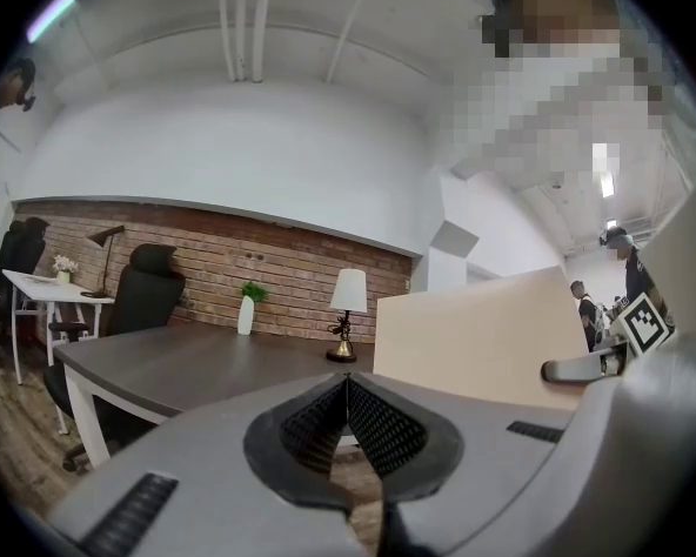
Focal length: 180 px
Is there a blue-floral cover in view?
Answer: no
farther from camera: point (231, 362) or point (245, 242)? Reply in plain English.
Answer: Probably point (245, 242).
Could you work out the distance between point (417, 155) and point (496, 246)? Give it in cm. Reply in plain English.
Answer: ~128 cm
